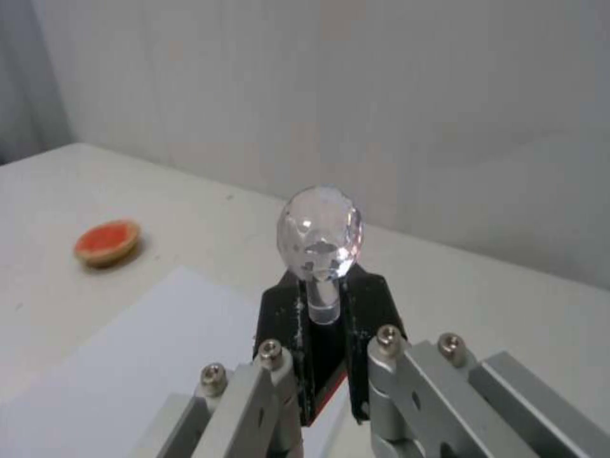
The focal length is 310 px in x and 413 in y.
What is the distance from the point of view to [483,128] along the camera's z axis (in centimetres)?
30.2

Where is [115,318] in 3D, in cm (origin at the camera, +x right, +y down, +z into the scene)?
(-18.2, 6.2, 29.2)

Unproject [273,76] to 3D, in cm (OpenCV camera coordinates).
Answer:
(-4.0, -14.7, 38.8)

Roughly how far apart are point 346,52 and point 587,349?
30.5 centimetres

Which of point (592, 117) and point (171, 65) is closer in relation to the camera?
point (592, 117)

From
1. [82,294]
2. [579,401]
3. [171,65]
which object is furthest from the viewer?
[171,65]

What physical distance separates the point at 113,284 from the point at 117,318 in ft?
0.156

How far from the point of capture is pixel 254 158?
1.474 feet

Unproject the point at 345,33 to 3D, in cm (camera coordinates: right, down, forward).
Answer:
(4.3, -15.9, 33.0)

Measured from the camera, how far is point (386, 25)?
30.9 cm

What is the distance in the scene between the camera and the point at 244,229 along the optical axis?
15.88 inches

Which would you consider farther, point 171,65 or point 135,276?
point 171,65

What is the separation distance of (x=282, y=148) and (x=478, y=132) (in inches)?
9.21

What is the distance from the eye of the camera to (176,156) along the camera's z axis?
52.8cm

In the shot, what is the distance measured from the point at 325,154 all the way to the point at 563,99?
0.237 meters

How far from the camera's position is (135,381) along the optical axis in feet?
0.796

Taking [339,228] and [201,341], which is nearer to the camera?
[339,228]

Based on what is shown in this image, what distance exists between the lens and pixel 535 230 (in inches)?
12.36

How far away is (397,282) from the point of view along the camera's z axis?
325 mm

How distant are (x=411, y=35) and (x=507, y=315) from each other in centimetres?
22.2

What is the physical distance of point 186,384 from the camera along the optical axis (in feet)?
0.792

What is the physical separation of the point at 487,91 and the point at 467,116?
2.3cm

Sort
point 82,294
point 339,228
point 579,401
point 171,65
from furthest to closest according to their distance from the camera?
point 171,65 → point 82,294 → point 579,401 → point 339,228
